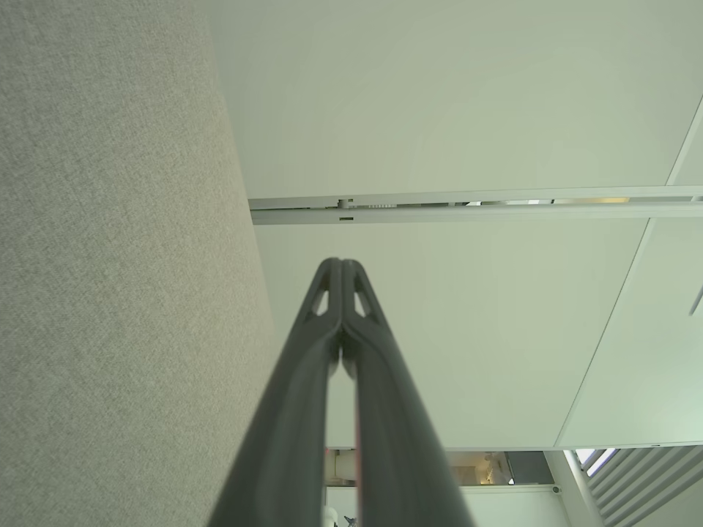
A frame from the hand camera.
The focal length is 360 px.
the spot at (567, 234) distance to camera: 0.878 m
point-to-point distance the spot at (67, 439)–the spot at (567, 234): 0.981 m
farther from lens, the spot at (455, 129) or the spot at (67, 439): the spot at (455, 129)
distance camera to the spot at (187, 509): 0.295 m
lens-to-spot at (565, 211) distance: 0.844 m
the spot at (482, 58) observed depth: 0.688 m
the spot at (652, 377) range from camera: 1.142 m
